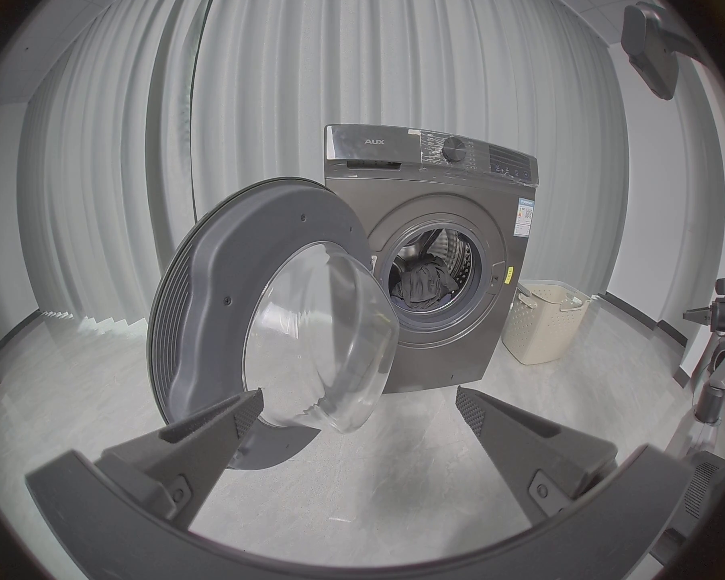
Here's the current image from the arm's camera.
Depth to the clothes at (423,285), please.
Roughly 696 mm.
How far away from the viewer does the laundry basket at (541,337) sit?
It's 760 mm away.
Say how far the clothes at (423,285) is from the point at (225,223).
Just about 633 mm.
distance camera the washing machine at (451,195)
Roughly 465 mm.
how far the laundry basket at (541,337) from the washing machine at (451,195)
Straight line: 796 mm.
